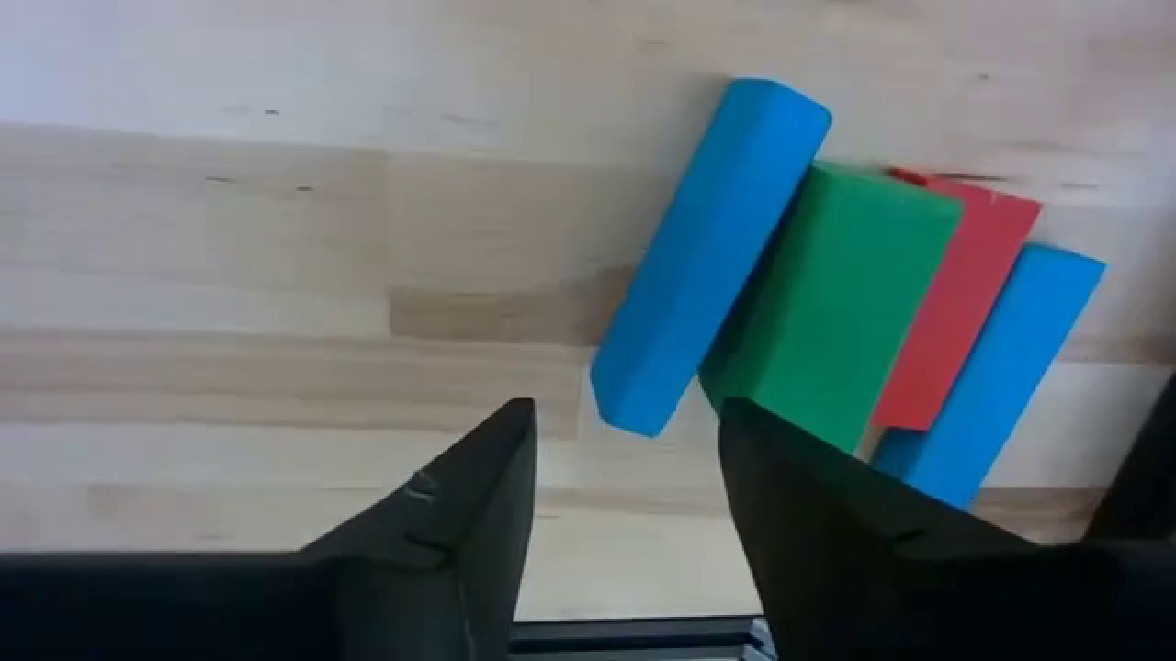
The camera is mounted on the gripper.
On the horizontal interval spanning the centers of the green block at 805,347 and the red block at 998,219, which end, right or left, is the green block at 805,347 at?
(A) left
(B) right
Answer: A
Dragging the mouse pointer from the blue block at 768,125 to the red block at 998,219 in this image, which way would it move, left or right?
(A) right
(B) left
Answer: A
Suppose the blue block at 768,125 gets flicked horizontally so it leaves the picture as soon as possible. Does it go right or left?
(A) right
(B) left
Answer: A
